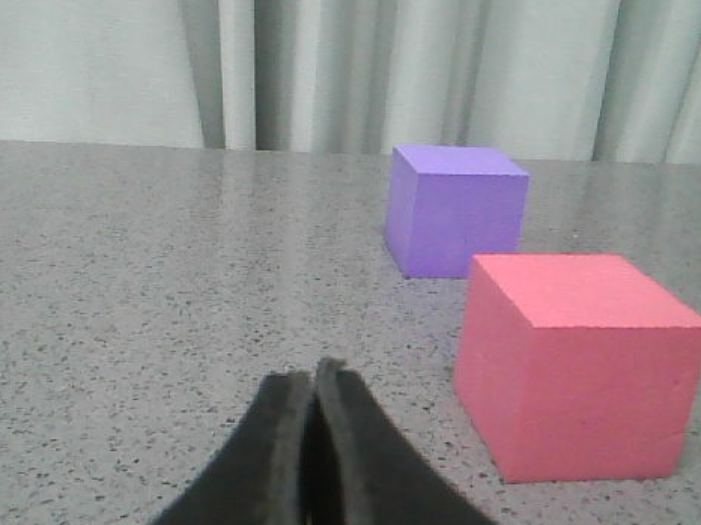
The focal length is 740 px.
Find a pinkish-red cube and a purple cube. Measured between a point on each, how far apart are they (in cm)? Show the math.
Pinkish-red cube: at (581, 361), depth: about 23.4 cm
Purple cube: at (456, 199), depth: about 38.8 cm
Gap in the image plane: about 6.2 cm
Depth gap = 38.8 - 23.4 = 15.4 cm
Straight-line distance = sqrt(gap in the image plane^2 + depth gap^2) = sqrt(6.2^2 + 15.4^2) = 16.6 cm
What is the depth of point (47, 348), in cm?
31.4
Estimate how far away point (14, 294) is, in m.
0.36
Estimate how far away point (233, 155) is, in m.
0.62
